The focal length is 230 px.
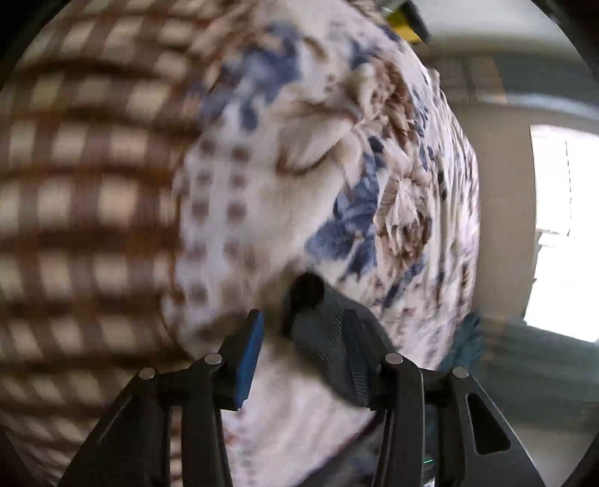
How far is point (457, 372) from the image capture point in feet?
0.20

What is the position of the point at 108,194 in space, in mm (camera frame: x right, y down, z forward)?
(-75, -23, 63)

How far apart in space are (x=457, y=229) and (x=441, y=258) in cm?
16.9

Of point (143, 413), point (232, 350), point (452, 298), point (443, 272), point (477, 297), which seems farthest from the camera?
point (477, 297)

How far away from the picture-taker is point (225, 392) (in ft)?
0.21

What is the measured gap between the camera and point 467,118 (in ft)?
3.25

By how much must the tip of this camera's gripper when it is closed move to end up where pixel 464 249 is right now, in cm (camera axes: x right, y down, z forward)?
(53.5, -4.5, 48.0)

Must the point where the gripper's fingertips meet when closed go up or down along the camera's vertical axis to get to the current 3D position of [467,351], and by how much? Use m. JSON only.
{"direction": "down", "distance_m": 0.459}

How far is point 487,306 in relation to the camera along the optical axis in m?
1.13

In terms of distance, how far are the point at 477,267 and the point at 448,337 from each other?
2.384 feet

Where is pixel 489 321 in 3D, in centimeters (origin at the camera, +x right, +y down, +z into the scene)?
(123.3, 44.8, 105.9)

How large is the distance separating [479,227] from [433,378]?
5.004 feet

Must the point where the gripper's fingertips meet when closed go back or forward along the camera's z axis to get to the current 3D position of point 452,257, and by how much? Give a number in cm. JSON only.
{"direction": "forward", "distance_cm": 34.3}

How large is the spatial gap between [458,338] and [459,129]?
36.11 inches

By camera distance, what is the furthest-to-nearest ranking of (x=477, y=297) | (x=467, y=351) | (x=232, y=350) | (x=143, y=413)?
(x=477, y=297) → (x=467, y=351) → (x=232, y=350) → (x=143, y=413)

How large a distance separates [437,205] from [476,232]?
93.7 cm

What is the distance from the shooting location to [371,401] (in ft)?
0.22

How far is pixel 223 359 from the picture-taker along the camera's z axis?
76 millimetres

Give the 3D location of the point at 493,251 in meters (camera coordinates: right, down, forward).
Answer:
(1.227, -0.008, 1.071)

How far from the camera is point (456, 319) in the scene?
0.80 metres

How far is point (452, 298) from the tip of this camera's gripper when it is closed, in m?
0.69

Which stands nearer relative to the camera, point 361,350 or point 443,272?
point 361,350

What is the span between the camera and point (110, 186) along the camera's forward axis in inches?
2.50

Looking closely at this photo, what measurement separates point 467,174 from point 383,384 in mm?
800

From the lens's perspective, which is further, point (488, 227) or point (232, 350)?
point (488, 227)

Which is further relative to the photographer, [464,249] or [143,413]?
[464,249]

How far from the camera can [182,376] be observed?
0.07 metres
